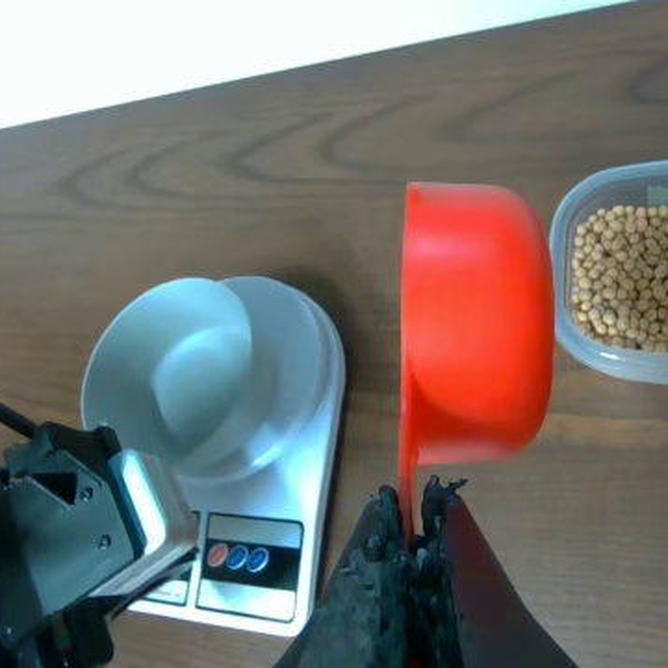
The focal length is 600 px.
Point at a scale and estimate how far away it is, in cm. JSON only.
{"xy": [256, 492], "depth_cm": 36.5}
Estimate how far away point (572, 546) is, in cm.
31.9
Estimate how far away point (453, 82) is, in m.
0.48
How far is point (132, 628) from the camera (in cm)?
37.9
